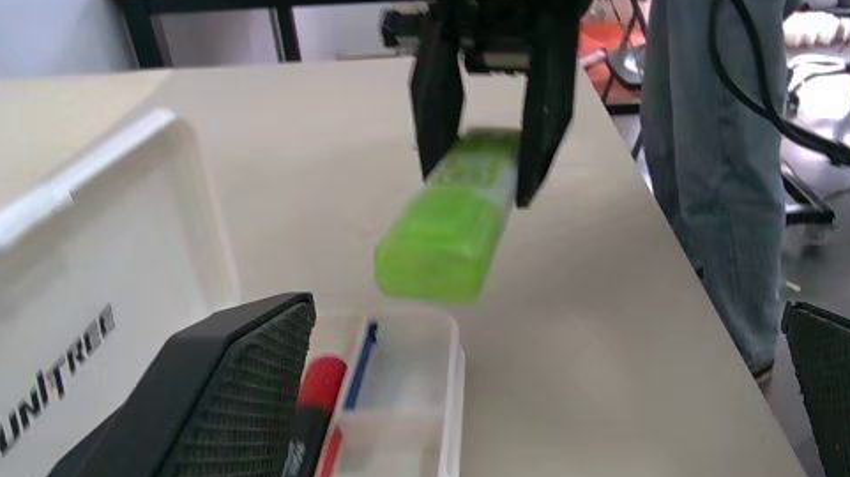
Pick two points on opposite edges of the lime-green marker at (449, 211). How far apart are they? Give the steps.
Actual span ≈ 2.9 cm
Endpoints: (414, 199), (502, 231)
Span in the image = sqrt((502 - 414)^2 + (231 - 199)^2) = 94 px
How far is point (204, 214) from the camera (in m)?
0.232
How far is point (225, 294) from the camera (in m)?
0.241
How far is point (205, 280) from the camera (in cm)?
22.8
